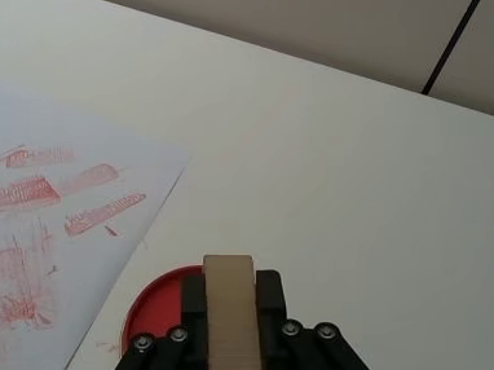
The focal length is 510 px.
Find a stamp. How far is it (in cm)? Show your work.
Pixel: (233, 322)
Endpoints: (207, 324), (258, 322)
Size in pixels = √((258 − 207)² + (324 − 322)²) = 51 px
Actual size ≈ 1.5 cm
Distance from the camera = focal length × actual size ÷ size in pixels = 510 × 1.5 ÷ 51 = 15.0 cm
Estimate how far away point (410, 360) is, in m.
0.226
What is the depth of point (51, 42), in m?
0.328
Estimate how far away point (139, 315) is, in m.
0.214
